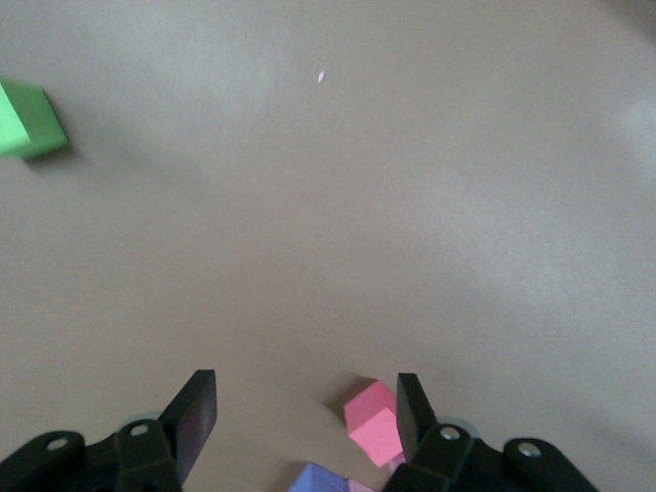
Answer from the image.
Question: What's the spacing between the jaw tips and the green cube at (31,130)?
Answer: 40.5 centimetres

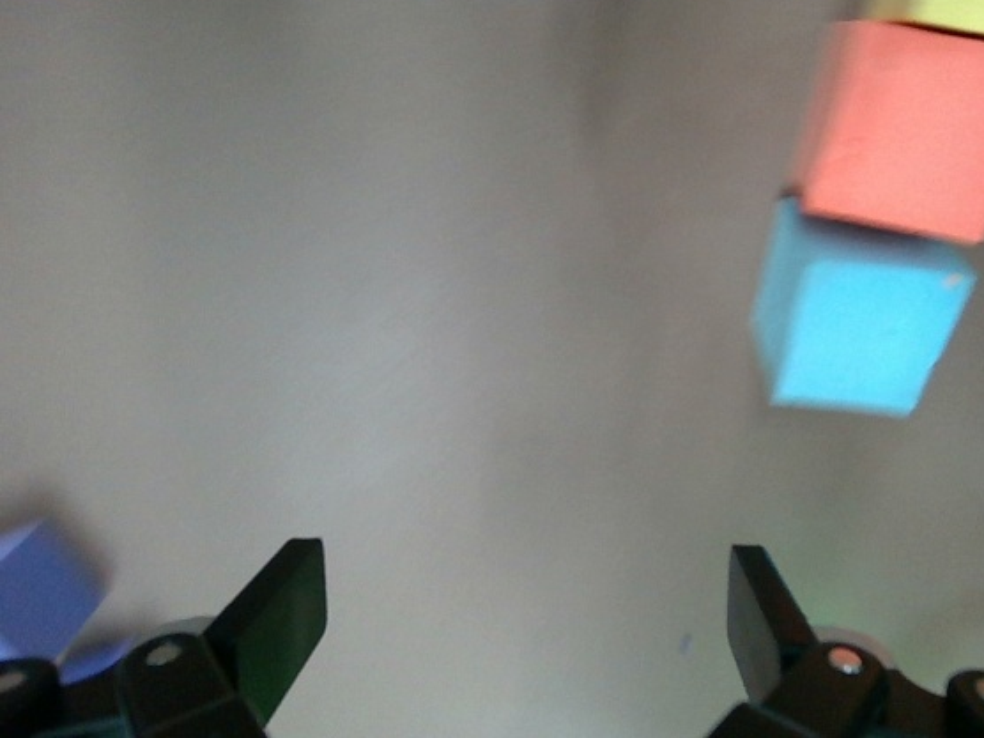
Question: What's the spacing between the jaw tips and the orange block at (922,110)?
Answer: 18.9 centimetres

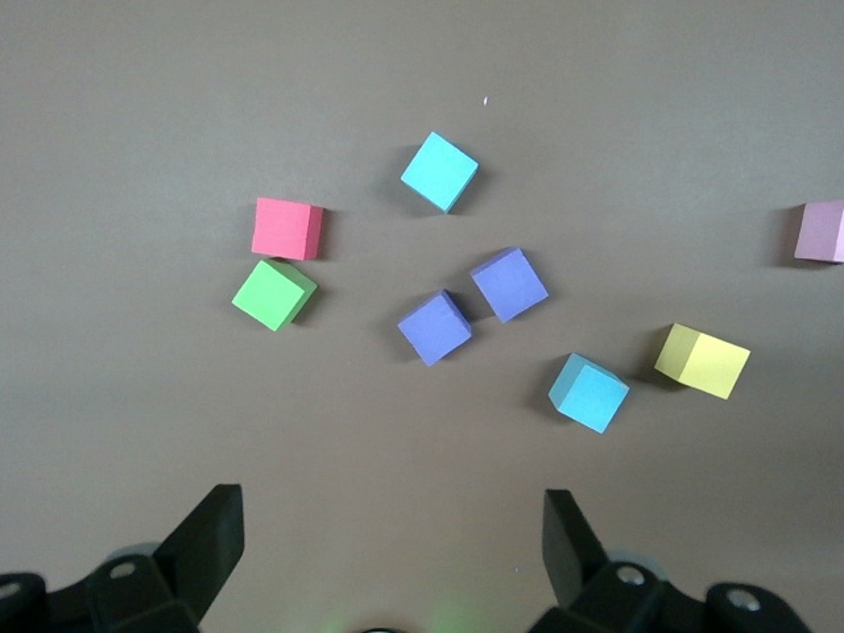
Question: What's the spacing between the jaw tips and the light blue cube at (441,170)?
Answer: 43.3 centimetres

